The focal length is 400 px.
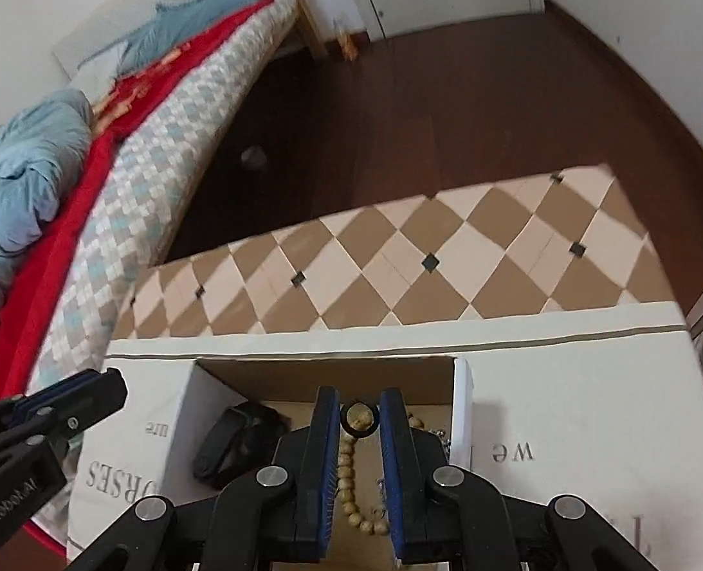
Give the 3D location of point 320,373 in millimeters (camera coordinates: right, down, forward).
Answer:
(-19, 53, 234)

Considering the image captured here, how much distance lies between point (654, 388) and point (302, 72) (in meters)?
2.008

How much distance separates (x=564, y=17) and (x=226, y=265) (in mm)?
1884

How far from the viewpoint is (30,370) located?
0.402 metres

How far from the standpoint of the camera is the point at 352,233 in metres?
0.364

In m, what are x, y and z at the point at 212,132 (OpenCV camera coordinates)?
(-0.302, -0.333, 0.781)

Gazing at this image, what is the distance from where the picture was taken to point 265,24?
1.095 metres

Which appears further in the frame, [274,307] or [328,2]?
[328,2]

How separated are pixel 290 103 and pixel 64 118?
101.7 centimetres

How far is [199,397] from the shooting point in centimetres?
25.0

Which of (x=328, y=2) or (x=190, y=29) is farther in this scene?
(x=328, y=2)

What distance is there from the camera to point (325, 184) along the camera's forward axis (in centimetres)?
117.4

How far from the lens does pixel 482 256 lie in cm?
30.0

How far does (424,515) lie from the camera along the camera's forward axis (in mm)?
67

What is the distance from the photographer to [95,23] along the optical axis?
1486 millimetres

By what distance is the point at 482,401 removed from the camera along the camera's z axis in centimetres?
23.9

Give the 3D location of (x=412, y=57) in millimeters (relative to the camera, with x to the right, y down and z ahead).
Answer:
(261, -999, 1515)

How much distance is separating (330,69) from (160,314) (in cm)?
168.5

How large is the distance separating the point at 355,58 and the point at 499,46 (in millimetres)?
686

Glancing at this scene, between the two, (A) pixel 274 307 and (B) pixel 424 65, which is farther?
(B) pixel 424 65

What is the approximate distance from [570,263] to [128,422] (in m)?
0.424

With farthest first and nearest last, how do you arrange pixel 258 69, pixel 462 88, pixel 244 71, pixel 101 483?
pixel 462 88 → pixel 258 69 → pixel 244 71 → pixel 101 483

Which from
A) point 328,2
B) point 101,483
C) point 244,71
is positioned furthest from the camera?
point 328,2
